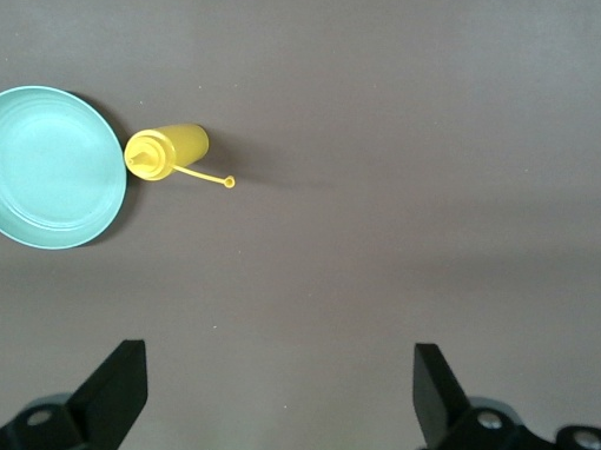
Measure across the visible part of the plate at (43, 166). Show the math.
Real span ≈ 19.6 cm
Opposite edges: (43, 87), (43, 247)
Apparent span = 247 - 87 = 160 px
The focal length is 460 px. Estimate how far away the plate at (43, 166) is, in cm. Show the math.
Distance = focal length · real span / apparent span = 460 · 19.6 / 160 = 56.4 cm
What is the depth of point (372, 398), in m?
0.626
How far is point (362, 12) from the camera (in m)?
0.526
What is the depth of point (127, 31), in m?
0.534
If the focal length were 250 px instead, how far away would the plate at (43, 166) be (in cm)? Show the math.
Distance = focal length · real span / apparent span = 250 · 19.6 / 160 = 30.6 cm
